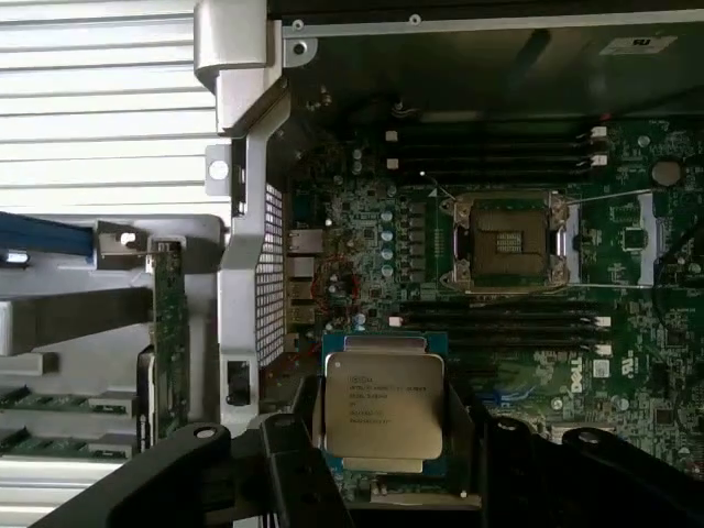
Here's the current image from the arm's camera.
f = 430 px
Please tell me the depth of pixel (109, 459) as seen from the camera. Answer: 34.7 cm
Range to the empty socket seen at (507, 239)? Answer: 32.3 cm
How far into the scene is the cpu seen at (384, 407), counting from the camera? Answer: 13.6 cm
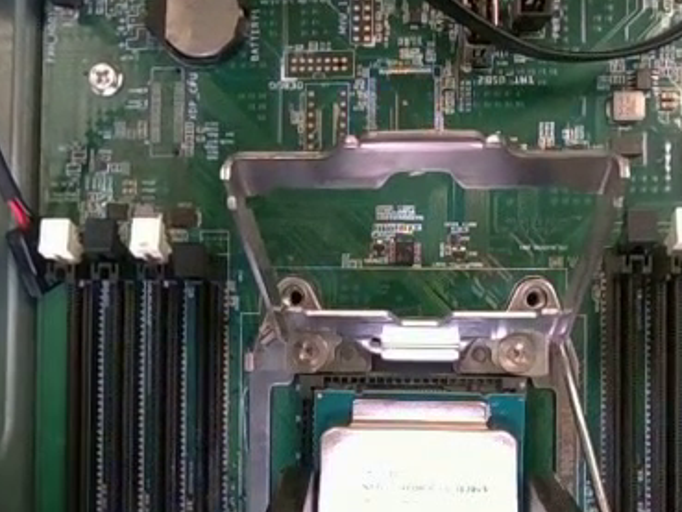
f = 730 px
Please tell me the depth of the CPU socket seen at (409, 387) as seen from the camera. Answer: 16.3 cm
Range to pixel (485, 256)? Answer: 16.8 cm
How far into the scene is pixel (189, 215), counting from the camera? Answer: 17.5 cm
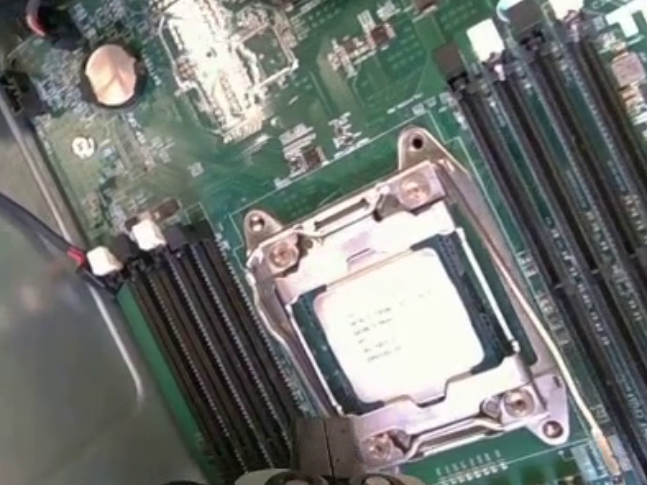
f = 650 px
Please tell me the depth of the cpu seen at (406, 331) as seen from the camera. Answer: 19.6 cm
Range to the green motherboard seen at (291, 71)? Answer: 20.0 cm
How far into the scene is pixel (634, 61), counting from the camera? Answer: 17.5 cm
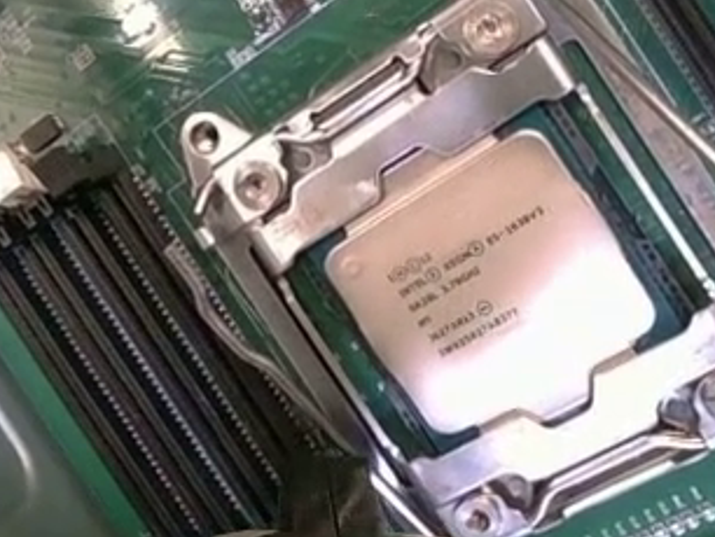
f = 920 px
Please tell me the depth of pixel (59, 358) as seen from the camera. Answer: 17.5 cm
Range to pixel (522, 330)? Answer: 15.4 cm
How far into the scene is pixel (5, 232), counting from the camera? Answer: 15.9 cm
